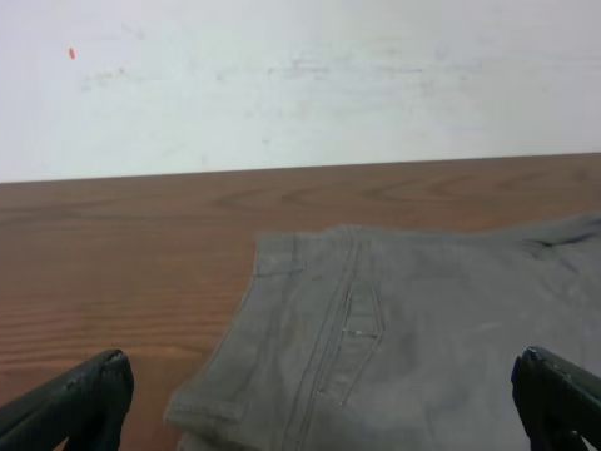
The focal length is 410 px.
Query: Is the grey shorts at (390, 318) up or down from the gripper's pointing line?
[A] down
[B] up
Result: A
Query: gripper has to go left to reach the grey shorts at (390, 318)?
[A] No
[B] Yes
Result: A
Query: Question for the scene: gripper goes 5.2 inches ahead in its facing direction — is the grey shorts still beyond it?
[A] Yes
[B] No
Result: A
